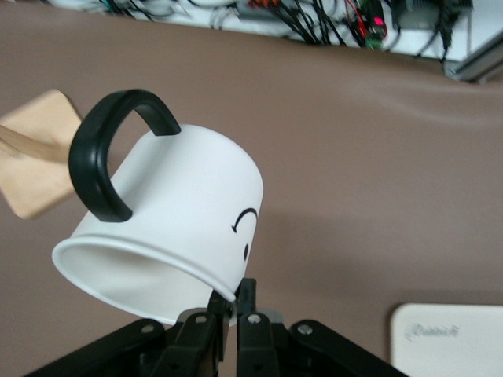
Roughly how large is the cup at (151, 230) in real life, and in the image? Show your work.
Actual size ≈ 10.6 cm
Edges: (130, 312), (180, 125)
Size in pixels = √((180 - 130)² + (312 - 125)²) = 194 px
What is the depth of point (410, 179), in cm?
52.9
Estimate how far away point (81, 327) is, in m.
0.469
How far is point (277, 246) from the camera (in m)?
0.503
